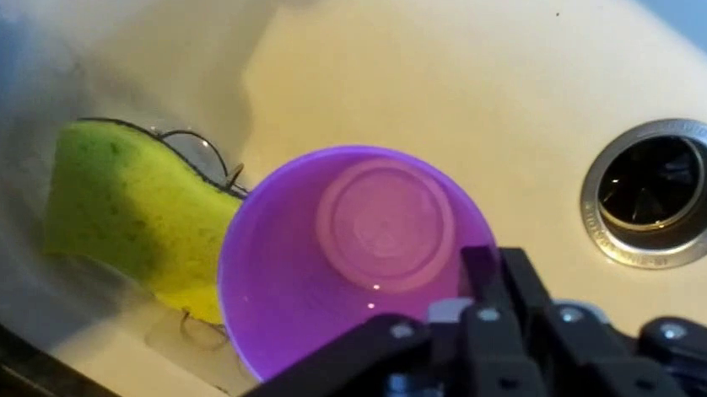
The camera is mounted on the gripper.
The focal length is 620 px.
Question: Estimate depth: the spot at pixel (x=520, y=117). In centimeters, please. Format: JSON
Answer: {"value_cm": 43.2}

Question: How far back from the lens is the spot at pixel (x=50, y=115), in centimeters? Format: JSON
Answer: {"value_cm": 42.6}

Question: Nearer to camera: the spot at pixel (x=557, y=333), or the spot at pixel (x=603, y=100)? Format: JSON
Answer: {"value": "spot at pixel (x=557, y=333)"}

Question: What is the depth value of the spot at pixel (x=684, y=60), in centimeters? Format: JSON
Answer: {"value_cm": 40.3}

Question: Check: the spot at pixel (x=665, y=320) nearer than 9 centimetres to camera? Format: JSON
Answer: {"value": false}

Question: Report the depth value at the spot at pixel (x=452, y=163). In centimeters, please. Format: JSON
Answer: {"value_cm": 45.0}

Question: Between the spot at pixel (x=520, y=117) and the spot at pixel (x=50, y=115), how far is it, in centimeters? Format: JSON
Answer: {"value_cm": 32.0}

